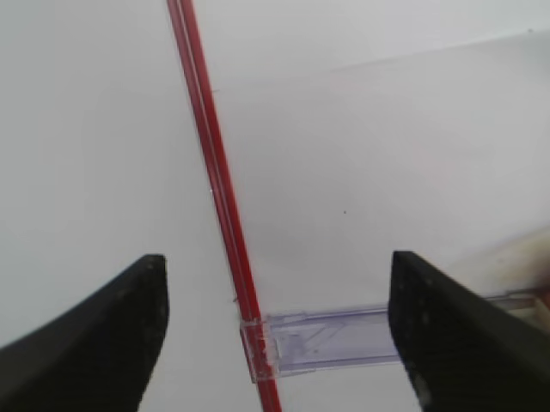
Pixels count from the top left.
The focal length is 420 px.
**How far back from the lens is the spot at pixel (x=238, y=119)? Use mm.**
The depth is 197 mm.

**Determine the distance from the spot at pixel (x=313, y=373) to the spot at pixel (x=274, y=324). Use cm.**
Estimated: 4.1 cm.

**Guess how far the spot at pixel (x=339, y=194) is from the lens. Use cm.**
It's 20.7 cm away.

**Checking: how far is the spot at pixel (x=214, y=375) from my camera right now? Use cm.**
It's 25.5 cm away.

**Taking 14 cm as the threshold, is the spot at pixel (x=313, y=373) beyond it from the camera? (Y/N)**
Y.

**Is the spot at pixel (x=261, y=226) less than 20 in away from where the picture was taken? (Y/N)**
Y.

